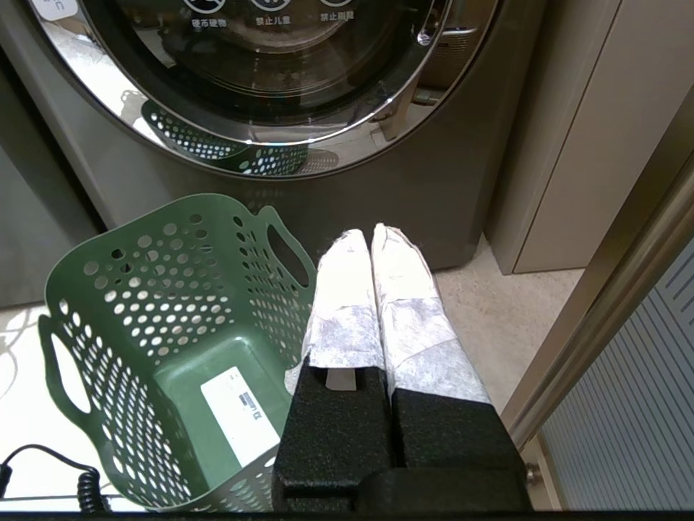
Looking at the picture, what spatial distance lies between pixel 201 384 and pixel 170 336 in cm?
9.5

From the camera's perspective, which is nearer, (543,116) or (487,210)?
(543,116)

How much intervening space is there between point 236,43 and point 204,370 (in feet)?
1.693

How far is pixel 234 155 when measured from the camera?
63.5 centimetres

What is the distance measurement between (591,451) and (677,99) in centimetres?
46.7

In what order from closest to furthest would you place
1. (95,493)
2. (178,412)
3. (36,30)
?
(36,30) → (95,493) → (178,412)

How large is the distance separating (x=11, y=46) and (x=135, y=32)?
157 mm

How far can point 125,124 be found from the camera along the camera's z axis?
587 mm

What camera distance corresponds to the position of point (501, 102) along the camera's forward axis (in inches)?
24.90

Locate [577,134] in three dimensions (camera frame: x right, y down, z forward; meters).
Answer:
(0.314, -0.173, 0.653)

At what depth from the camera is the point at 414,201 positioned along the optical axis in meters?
0.748

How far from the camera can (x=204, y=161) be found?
2.091 ft

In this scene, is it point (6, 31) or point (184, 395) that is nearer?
point (6, 31)

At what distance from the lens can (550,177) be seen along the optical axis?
2.336 feet

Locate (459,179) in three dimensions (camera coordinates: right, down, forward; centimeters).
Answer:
(16.8, -12.4, 72.5)

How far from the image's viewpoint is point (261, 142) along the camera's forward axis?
61.0cm

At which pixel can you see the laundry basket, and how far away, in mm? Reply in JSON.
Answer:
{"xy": [105, 304], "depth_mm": 636}

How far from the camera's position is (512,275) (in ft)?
2.950
